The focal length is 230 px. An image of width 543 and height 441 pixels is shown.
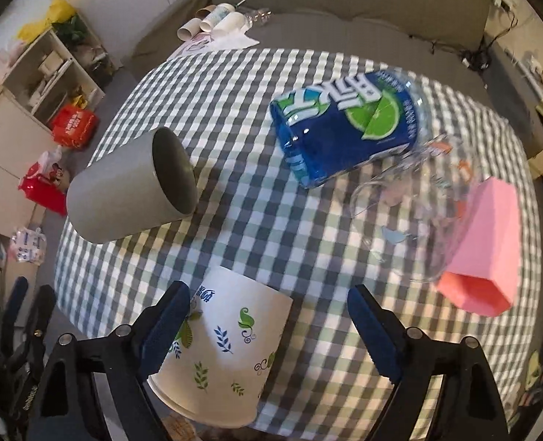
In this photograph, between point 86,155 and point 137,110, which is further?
point 86,155

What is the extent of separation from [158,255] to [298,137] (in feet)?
0.472

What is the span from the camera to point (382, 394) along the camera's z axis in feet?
0.386

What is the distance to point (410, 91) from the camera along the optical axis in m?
0.114

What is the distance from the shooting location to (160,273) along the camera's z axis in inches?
6.60

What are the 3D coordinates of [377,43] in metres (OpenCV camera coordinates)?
(0.344, -0.575, 0.507)

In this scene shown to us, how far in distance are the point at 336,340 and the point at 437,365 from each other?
96 millimetres

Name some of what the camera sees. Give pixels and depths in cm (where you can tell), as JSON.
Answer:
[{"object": "cut blue bottle", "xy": [347, 124], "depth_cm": 11.8}, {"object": "checked table", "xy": [255, 234], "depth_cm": 16.8}, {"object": "pink cup", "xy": [487, 252]}, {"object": "clear glass cup", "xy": [417, 212]}, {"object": "grey cup", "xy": [134, 193], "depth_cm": 12.4}]

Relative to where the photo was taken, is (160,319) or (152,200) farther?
(152,200)

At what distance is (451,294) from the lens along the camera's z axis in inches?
5.12

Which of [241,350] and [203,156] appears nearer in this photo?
[241,350]

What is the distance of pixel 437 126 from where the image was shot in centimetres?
17.2

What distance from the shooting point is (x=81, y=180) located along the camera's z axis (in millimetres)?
126

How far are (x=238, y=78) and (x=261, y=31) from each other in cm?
60.7

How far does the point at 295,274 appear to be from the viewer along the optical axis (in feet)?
0.510

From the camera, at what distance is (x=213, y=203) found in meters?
0.180

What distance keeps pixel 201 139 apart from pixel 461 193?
0.216 metres

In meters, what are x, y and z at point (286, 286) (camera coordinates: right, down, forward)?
(0.010, 0.046, 0.154)
